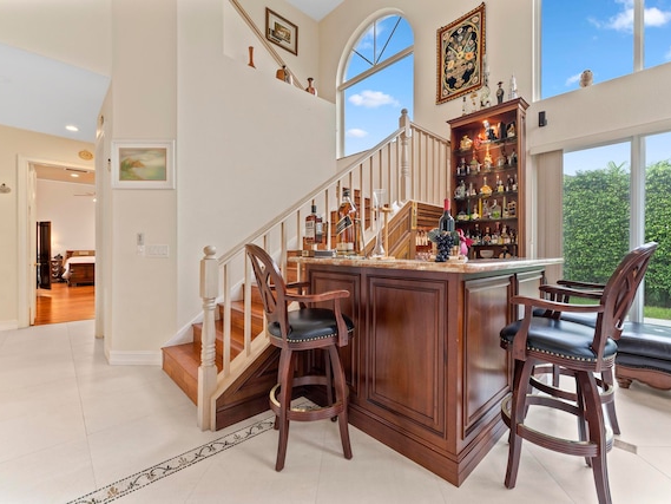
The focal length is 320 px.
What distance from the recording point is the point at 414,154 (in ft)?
13.4

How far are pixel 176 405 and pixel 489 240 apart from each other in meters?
3.59

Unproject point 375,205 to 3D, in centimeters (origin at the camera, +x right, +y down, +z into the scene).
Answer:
(27, -31, 212)

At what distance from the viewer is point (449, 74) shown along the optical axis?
4.39m

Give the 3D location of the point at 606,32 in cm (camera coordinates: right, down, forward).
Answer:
(292, -236, 327)

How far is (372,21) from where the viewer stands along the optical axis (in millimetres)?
5583

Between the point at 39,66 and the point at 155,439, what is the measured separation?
3.61 metres

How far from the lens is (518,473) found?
1.61 metres

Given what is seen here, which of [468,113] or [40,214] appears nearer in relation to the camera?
[468,113]

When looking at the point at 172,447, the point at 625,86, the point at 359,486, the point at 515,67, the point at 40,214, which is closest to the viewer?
the point at 359,486

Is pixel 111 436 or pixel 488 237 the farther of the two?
pixel 488 237

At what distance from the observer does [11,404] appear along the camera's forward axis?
95.4 inches

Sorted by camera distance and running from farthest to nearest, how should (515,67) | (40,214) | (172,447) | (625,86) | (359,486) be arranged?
(40,214)
(515,67)
(625,86)
(172,447)
(359,486)

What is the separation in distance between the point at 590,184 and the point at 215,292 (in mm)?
3924

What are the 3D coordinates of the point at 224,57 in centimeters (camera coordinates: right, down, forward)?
(-122, -215, 354)

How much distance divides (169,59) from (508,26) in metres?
3.94

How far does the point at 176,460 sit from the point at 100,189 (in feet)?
11.3

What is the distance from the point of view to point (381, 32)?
5.49 m

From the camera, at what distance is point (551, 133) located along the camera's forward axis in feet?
11.4

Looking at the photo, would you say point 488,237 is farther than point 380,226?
Yes

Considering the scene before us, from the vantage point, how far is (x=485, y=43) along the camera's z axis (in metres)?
4.01

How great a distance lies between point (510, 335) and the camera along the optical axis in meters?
1.57

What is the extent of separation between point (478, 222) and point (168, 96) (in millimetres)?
3767
